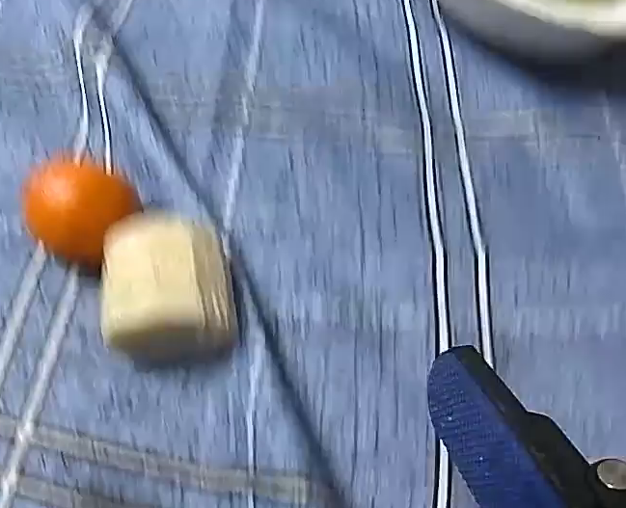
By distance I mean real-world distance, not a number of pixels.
distance from the spot at pixel (278,209) to the spot at pixel (415,369) is roughly 0.073 m
The z-distance from the camera to the spot at pixel (278,209) is 0.205 m.
Relative to the camera, the spot at pixel (599,220) sits at a depth of 0.207 m.
